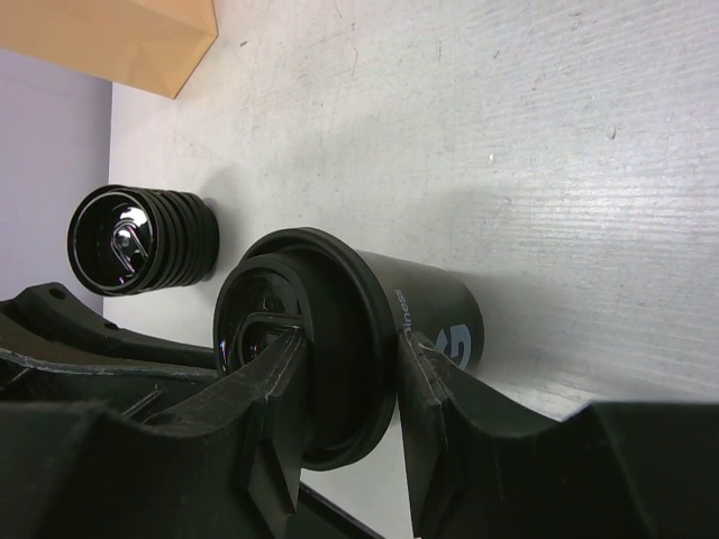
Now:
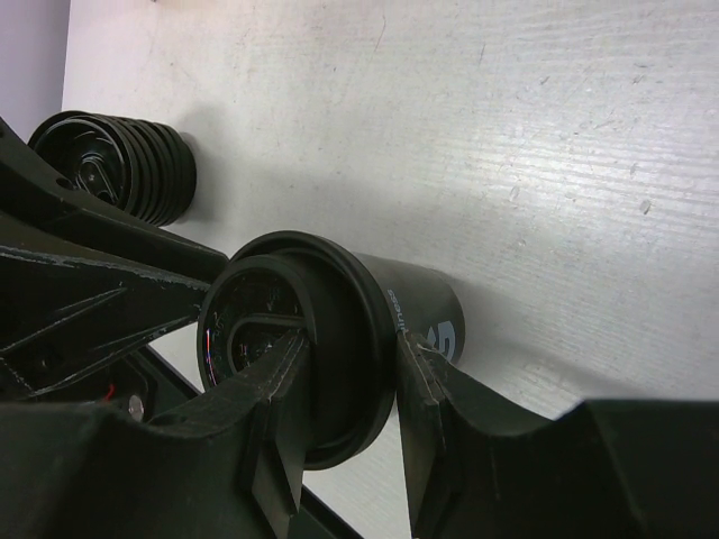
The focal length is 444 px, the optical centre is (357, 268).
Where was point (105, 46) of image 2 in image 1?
[138, 147]
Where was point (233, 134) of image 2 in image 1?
[245, 186]
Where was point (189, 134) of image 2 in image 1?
[210, 198]
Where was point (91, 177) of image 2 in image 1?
[125, 243]
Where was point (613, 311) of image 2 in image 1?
[608, 239]
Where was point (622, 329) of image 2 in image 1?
[621, 254]
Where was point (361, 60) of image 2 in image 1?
[342, 89]
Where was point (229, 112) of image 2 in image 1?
[241, 169]
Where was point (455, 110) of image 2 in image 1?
[426, 104]
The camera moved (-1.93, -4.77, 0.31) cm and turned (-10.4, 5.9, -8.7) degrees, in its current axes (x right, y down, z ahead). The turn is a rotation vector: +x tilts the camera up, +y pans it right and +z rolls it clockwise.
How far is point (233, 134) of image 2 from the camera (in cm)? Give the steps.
Same point in image 1: (245, 186)
Lens distortion: small
Corrected for the turn = (245, 186) rotated by (10.4, -5.9, 8.7) degrees = (209, 73)
Disparity in y = 73 - 134 = -61 px
Pixels from centre = 73 - 268 = -195 px
Depth = (focal length · move down - pixels from centre · move ahead) / disparity = (444 · (-4.77) - (-195) · 0.31) / (-61) = (-2117.88 - (-60.45)) / (-61) = -2057.43 / (-61) = 33.7 cm
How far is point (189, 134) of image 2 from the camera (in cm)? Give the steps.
Same point in image 1: (210, 198)
Lens distortion: small
Corrected for the turn = (210, 198) rotated by (10.4, -5.9, 8.7) degrees = (168, 80)
Disparity in y = 80 - 134 = -54 px
Pixels from centre = 80 - 268 = -188 px
Depth = (focal length · move down - pixels from centre · move ahead) / disparity = (444 · (-4.77) - (-188) · 0.31) / (-54) = (-2117.88 - (-58.28)) / (-54) = -2059.6 / (-54) = 38.1 cm
